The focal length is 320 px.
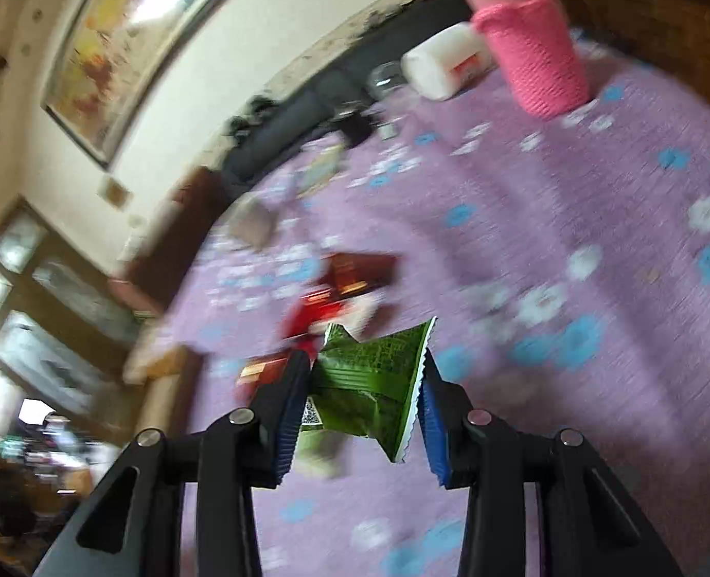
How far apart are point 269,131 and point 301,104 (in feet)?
0.752

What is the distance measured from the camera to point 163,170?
6.150 ft

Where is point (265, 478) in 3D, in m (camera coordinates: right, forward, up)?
(-0.022, 0.066, -0.047)

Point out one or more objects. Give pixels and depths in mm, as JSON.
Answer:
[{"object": "crumpled green foil packet", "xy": [372, 382], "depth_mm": 107}, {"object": "pink knitted cup sleeve", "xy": [536, 53], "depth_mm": 169}, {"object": "cloth", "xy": [593, 197], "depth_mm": 155}]

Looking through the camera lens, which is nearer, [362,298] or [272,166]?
[362,298]

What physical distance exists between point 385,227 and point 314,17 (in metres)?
1.555

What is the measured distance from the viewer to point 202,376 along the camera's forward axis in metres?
0.369

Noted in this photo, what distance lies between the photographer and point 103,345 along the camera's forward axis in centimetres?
246.7

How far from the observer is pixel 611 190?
14.6cm

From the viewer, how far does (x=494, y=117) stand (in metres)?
0.275

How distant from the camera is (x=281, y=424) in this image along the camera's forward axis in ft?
0.257

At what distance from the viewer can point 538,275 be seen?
0.162 m

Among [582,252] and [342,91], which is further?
[342,91]

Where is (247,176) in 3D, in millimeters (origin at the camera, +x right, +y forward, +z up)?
(-596, 1599, 613)

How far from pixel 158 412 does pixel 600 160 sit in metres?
0.607

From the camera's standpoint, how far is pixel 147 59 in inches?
48.26

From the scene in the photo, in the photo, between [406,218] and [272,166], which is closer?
[406,218]

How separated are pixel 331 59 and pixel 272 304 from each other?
1531mm
